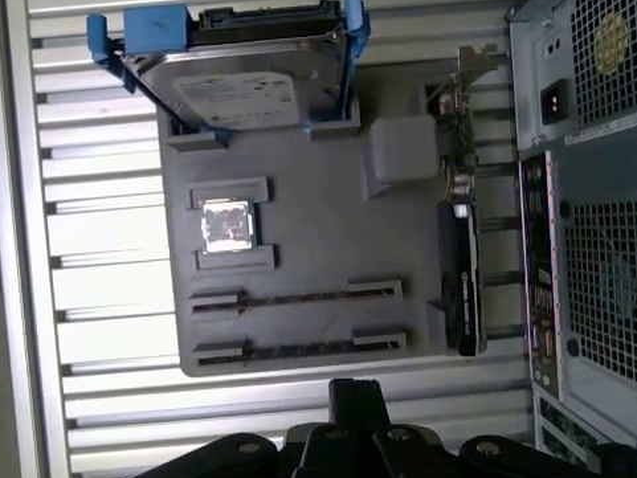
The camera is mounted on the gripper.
From the camera, how far is pixel column 66, row 43? Round it. Use a full sentence.
Answer:
From the lens, pixel column 66, row 43 is about 38cm away.
Depth check: which is nearer the camera, pixel column 592, row 282 or pixel column 285, row 313? Use a full sentence.
Answer:
Between pixel column 592, row 282 and pixel column 285, row 313, the one more in the foreground is pixel column 592, row 282.
please estimate depth for pixel column 146, row 217
Round it. Use a full sentence.
Answer:
The distance between the camera and pixel column 146, row 217 comes out to 38cm.
How far does the camera sit from pixel column 424, row 413? Round it. Use a full sentence.
Answer:
From the viewpoint of this photo, pixel column 424, row 413 is 38cm away.
Estimate the camera's range to pixel column 48, row 301. Round it. Use a full sentence.
Answer:
The z-distance from the camera to pixel column 48, row 301 is 38cm.
Using depth, how far is pixel column 146, row 217 from pixel column 197, row 440? Round it. Use a full sentence.
Answer:
From pixel column 146, row 217 to pixel column 197, row 440 it is 17cm.
What distance is pixel column 197, row 440 from the camera at? Round it. Use a full sentence.
Answer:
From where the picture was taken, pixel column 197, row 440 is about 38cm away.
